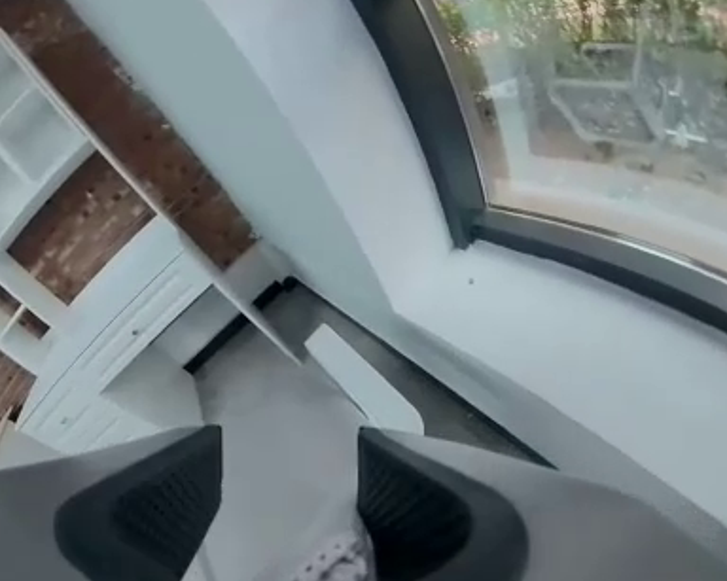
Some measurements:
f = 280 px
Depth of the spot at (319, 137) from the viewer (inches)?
17.4 inches.
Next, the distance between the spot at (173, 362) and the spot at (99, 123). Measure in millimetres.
1318 millimetres.
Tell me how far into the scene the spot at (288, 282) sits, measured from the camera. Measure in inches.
64.6 inches.
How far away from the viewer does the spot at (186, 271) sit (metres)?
0.769 metres.
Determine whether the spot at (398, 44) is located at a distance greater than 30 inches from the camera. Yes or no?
No.
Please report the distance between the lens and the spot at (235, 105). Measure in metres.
0.470 metres.
